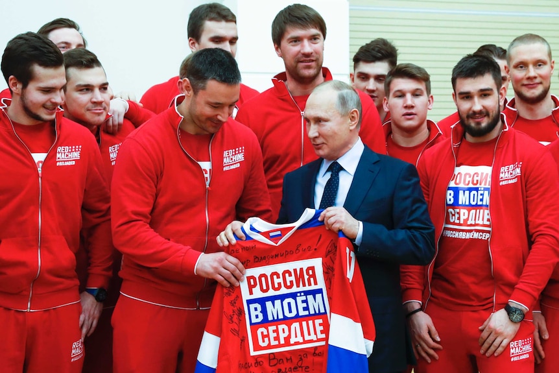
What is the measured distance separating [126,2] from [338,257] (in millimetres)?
4806

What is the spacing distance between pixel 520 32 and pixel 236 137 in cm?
694

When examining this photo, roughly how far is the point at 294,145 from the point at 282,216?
0.67m

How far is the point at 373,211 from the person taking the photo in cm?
326

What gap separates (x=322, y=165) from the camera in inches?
139

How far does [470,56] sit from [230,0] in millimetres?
3724

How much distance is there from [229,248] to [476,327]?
141 cm

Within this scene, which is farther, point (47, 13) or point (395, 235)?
point (47, 13)

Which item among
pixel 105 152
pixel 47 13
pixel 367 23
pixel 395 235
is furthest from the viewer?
pixel 367 23

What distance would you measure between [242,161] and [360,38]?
549cm

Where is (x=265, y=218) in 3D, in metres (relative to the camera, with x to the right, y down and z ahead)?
(-0.08, 0.19, 3.81)

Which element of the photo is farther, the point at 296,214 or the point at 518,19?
the point at 518,19

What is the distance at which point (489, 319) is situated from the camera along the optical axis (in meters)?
3.48

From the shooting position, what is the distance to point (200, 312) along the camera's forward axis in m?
3.57

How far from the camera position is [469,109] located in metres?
3.74

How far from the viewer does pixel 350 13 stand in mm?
8719

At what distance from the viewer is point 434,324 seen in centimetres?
370

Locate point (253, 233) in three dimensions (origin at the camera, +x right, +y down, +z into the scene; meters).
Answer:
(-0.13, 0.23, 3.25)

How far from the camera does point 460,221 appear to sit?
3.68 metres

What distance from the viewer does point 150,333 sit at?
3455 millimetres

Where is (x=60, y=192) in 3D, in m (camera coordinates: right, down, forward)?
(-1.18, 0.03, 3.54)

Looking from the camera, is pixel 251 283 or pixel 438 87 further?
pixel 438 87

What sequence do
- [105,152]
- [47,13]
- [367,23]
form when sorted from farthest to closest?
[367,23], [47,13], [105,152]
